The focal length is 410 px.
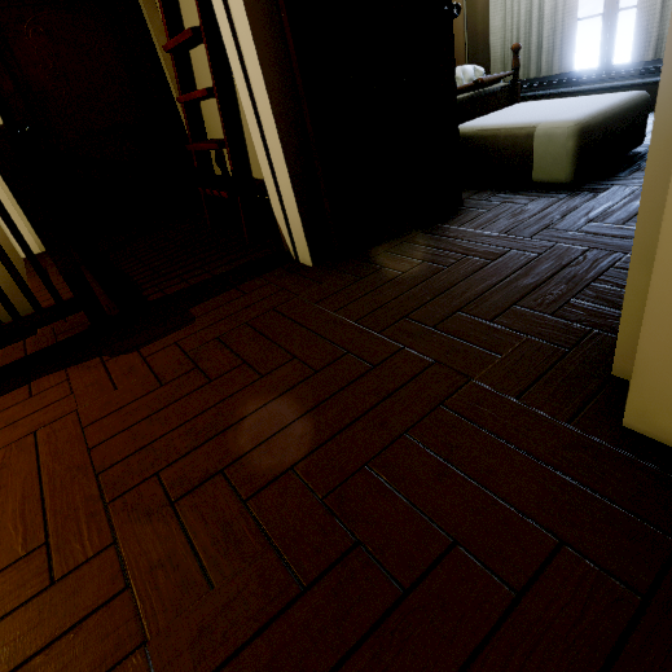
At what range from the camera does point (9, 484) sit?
130cm

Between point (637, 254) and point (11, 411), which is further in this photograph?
point (11, 411)

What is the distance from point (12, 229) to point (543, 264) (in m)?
2.32

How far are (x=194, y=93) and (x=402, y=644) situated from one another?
9.79ft

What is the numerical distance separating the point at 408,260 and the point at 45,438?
65.0 inches

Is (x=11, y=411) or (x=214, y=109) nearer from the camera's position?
(x=11, y=411)

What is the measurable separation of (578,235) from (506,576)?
166 centimetres

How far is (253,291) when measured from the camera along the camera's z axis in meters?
2.14

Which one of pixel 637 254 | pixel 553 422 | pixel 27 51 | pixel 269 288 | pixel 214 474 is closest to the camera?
pixel 637 254

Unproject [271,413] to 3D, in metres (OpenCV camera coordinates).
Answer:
(-0.20, 0.24, 1.31)

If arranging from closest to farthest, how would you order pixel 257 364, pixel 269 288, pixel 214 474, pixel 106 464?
1. pixel 214 474
2. pixel 106 464
3. pixel 257 364
4. pixel 269 288

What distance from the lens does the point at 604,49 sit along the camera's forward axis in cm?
370

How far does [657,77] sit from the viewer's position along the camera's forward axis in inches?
136

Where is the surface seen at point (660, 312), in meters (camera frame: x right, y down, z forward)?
(0.63, -0.05, 0.79)

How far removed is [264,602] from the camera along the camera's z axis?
834mm

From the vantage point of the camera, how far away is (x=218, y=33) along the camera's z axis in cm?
238

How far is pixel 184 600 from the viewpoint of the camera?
0.88 meters

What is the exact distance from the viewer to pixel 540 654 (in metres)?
0.67

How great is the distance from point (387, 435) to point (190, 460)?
22.5 inches

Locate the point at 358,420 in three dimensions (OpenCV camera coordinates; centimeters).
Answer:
(7, 24, 120)

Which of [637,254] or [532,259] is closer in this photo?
[637,254]

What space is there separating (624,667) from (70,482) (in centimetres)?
137

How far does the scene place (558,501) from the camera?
2.85 feet
